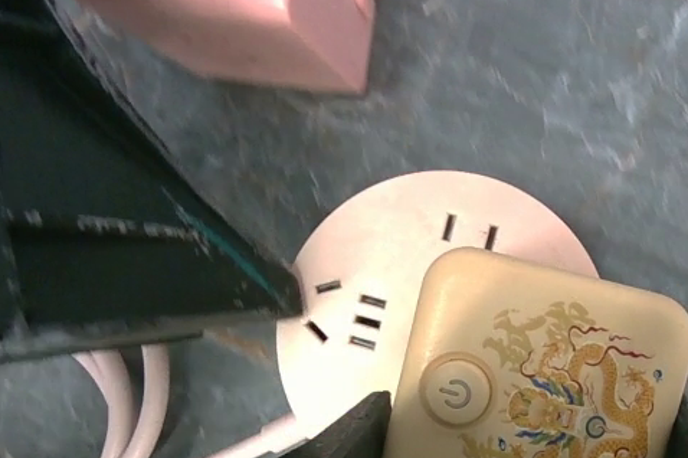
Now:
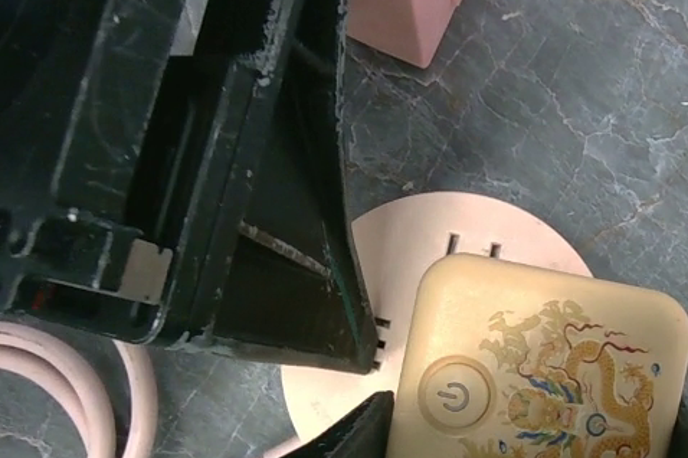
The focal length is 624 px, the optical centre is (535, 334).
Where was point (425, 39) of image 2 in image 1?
[341, 64]
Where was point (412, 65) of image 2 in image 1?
[348, 95]
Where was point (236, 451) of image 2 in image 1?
out of view
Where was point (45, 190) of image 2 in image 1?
moved
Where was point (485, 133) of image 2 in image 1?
[439, 136]
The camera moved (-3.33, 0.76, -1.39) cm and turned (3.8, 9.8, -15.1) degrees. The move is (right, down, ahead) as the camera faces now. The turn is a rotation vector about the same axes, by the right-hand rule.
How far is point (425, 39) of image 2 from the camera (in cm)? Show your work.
Match in image 1: (341, 64)
Lens distortion: small
Corrected for the turn = (341, 64) rotated by (-3.8, -9.8, 15.1) degrees = (302, 41)
Parallax in x = 302 - 425 = -123 px
Pixels from centre = 302 - 535 = -233 px
Depth = (focal length * move right - pixels from centre * move ahead) / parallax = (624 * (-3.33) - (-233) * (-1.39)) / (-123) = (-2077.92 - 323.87) / (-123) = -2401.79 / (-123) = 19.5 cm
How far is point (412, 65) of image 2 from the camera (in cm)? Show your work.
Match in image 1: (348, 95)
Lens distortion: small
Corrected for the turn = (348, 95) rotated by (-3.8, -9.8, 15.1) degrees = (300, 73)
Parallax in x = 300 - 412 = -112 px
Pixels from centre = 300 - 535 = -235 px
Depth = (focal length * move right - pixels from centre * move ahead) / parallax = (624 * (-3.33) - (-235) * (-1.39)) / (-112) = (-2077.92 - 326.65) / (-112) = -2404.57 / (-112) = 21.5 cm
